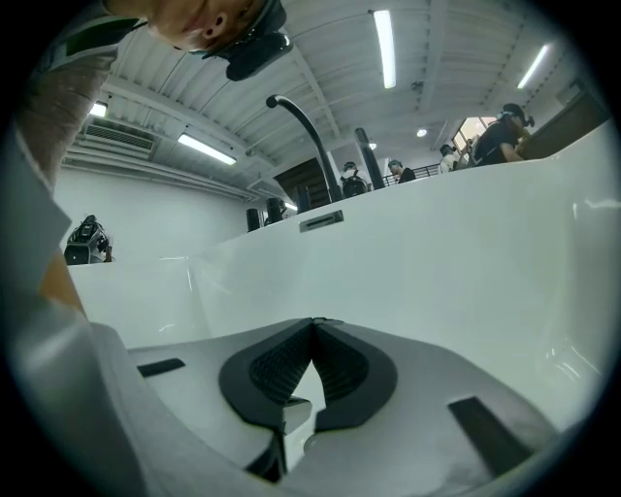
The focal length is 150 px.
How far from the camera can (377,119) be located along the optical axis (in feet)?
7.53

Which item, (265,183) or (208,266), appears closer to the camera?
(208,266)

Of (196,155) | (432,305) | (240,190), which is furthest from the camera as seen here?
(240,190)

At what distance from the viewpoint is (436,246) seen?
24.4 centimetres

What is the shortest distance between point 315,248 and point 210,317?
658mm

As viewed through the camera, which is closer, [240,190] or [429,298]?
[429,298]

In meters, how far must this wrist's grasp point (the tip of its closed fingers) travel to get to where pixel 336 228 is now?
0.26

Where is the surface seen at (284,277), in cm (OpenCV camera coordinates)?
(-7.2, 8.5, 39.9)

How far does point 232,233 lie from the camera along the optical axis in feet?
12.57

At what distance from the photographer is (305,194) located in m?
0.40

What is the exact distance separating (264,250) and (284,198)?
504.3 centimetres

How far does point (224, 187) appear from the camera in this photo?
3.25 meters

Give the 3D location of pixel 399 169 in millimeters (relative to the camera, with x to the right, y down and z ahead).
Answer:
(1339, -1166, 1869)

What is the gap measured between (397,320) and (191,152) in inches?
149.12

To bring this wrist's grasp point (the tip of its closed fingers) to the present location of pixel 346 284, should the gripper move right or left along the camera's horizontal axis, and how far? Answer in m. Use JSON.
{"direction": "right", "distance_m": 0.090}

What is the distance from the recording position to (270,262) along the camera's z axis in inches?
16.62

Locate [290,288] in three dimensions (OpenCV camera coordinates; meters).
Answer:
(-0.055, 0.116, 0.391)

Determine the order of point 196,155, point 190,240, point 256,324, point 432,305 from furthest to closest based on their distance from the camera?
point 190,240
point 196,155
point 256,324
point 432,305

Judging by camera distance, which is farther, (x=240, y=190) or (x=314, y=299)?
(x=240, y=190)

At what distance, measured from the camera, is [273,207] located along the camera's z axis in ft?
1.46

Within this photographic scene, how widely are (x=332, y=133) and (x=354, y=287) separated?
342.0 centimetres

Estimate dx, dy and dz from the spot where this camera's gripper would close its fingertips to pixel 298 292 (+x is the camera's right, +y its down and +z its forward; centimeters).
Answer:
(-2.6, 7.0, 27.4)

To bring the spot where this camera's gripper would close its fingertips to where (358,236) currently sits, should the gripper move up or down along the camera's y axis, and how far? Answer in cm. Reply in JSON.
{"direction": "up", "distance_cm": 7.5}

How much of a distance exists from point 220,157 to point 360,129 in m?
2.97

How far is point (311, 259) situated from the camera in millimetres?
362

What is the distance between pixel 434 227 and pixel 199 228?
397.9 cm

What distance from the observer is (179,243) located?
2517 millimetres
